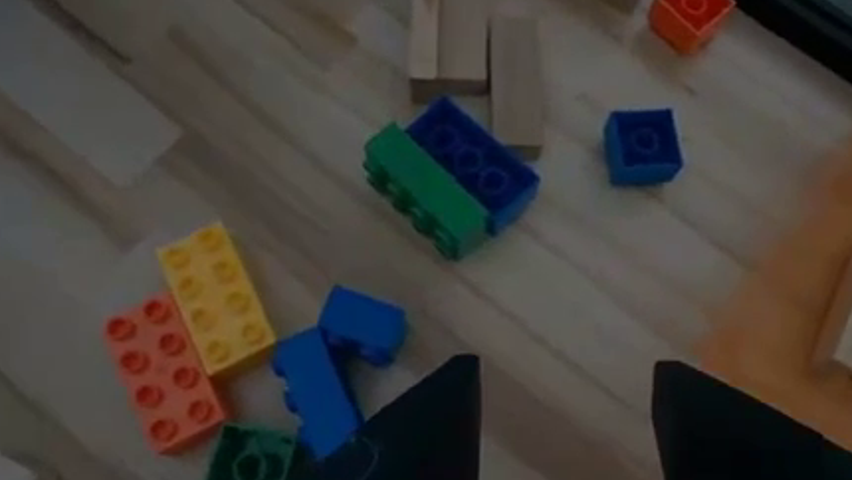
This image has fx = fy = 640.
Q1. What does the yellow brick near [214, 294] measure lengthwise? Round it. Spell it out.
A1. seven centimetres

Q2. Width across the small blue block near [640, 135], please. Round it. Spell it out.
A2. four centimetres

Q3. 1.3 centimetres wide hole, the yellow brick near [214, 294] pass or not
Write 1 for yes and 0 for no.
A3. 0

Q4. i need the depth for the green brick near [409, 177]
Round it. Spell it out.
A4. twenty-nine centimetres

Q5. How far does the camera sit from the yellow brick near [214, 294]? Round it. Spell it out.
A5. twenty-eight centimetres

